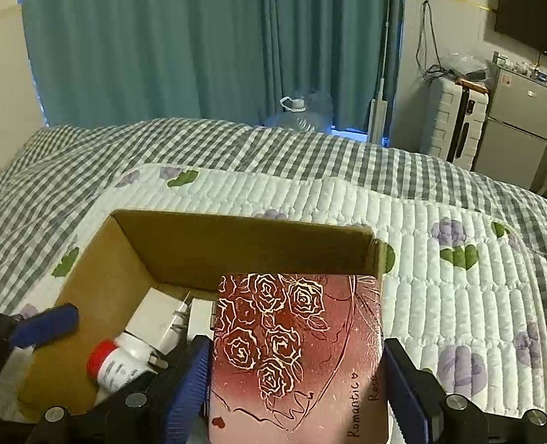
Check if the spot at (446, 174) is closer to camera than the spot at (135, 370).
no
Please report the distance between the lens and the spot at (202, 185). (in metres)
Somewhere near 0.399m.
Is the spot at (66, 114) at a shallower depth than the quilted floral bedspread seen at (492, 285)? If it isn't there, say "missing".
no
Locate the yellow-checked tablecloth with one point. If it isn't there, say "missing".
missing
